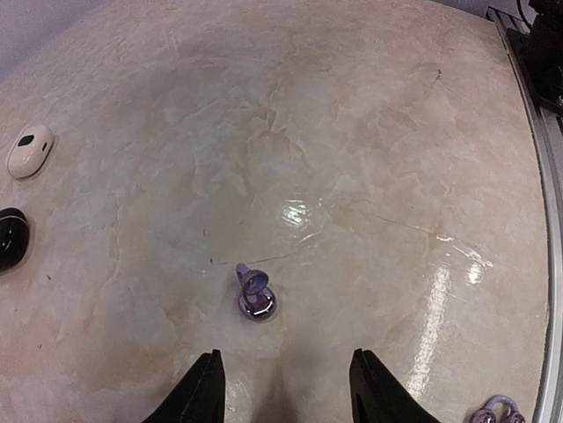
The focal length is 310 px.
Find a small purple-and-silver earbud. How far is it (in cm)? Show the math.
Location: (255, 295)
Edge pixels: (254, 269), (257, 319)
Size in pixels = sqrt((257 - 254)^2 + (319 - 269)^2) = 50 px
True size ≈ 2.5 cm
Distance = focal length * true size / size in pixels = 310 * 2.5 / 50 = 15.5 cm
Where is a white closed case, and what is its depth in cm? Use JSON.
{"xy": [29, 150], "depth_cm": 19.6}
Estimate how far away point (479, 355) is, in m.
0.13
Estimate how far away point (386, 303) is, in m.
0.15
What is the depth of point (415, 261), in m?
0.16
